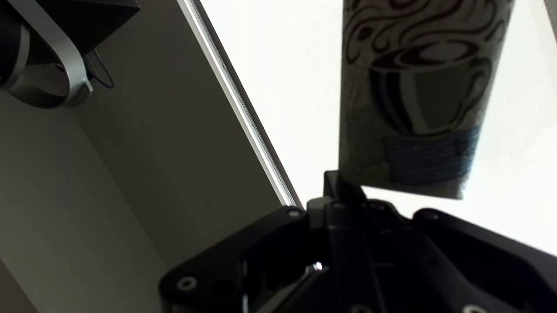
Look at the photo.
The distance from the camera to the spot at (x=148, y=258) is 50.9 inches.
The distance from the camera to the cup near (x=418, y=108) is 4.4 inches.
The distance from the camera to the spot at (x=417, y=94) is 4.4 inches.
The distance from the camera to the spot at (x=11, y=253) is 35.8 inches.
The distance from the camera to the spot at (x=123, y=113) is 44.7 inches.
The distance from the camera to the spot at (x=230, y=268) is 3.6 inches.
